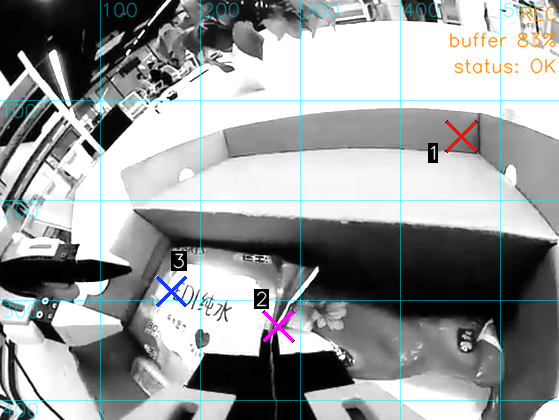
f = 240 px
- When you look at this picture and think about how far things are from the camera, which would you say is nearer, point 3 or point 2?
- Point 2
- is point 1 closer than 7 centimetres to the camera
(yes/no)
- No
